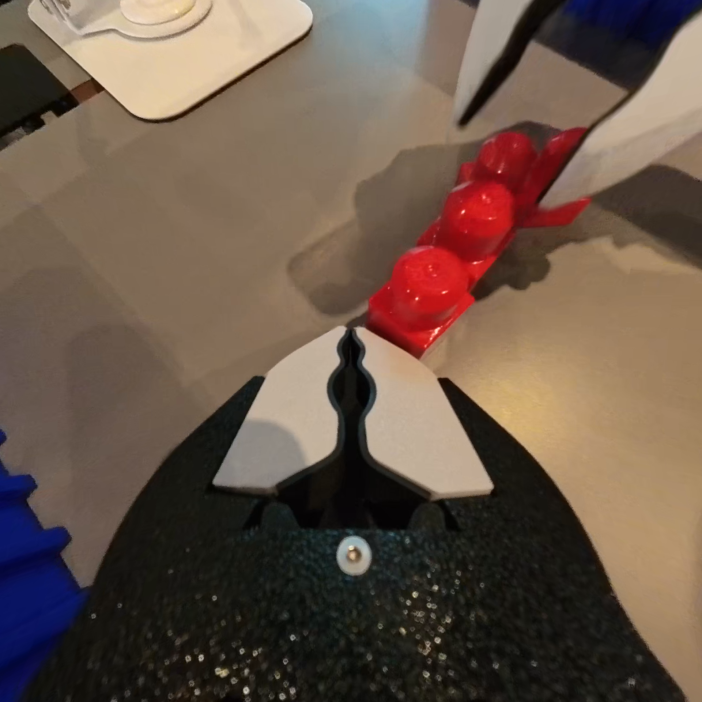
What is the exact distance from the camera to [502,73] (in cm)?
9.7

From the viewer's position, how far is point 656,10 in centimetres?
19.6

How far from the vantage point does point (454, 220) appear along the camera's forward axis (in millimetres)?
114

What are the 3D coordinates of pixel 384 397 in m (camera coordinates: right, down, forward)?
(0.010, 0.014, 0.089)

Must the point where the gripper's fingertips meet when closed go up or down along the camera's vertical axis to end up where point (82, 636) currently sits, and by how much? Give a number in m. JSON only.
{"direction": "down", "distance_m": 0.051}

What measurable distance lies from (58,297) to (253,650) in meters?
0.22

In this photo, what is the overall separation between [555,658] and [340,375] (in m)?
0.07

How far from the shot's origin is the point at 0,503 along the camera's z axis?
0.13 metres

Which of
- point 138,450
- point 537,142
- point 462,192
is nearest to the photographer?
point 462,192

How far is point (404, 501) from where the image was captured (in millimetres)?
69

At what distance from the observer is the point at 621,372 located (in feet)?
0.47

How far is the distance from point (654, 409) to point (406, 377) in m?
0.13

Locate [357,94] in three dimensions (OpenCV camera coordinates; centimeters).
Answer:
(0.5, -18.6, 21.3)

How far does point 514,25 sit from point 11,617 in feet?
0.83

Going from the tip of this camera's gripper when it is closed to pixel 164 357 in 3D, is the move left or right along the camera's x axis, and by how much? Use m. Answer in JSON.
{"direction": "left", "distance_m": 0.101}

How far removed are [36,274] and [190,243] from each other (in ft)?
0.31

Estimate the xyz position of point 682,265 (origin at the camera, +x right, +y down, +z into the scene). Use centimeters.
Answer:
(18.1, -4.7, 16.1)

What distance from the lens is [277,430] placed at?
0.08 meters

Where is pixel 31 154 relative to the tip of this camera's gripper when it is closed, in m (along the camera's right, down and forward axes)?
(-0.228, -0.131, 0.065)

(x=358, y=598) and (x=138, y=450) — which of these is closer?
(x=358, y=598)

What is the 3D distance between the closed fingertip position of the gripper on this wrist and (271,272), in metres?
0.07

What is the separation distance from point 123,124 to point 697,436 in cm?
39.1

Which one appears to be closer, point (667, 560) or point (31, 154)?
point (667, 560)

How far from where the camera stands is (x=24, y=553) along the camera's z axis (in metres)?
0.11

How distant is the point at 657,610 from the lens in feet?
0.38

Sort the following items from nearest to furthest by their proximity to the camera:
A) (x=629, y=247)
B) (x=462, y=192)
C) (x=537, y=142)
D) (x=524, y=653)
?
1. (x=524, y=653)
2. (x=462, y=192)
3. (x=629, y=247)
4. (x=537, y=142)

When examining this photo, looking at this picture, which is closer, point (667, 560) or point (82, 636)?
point (82, 636)
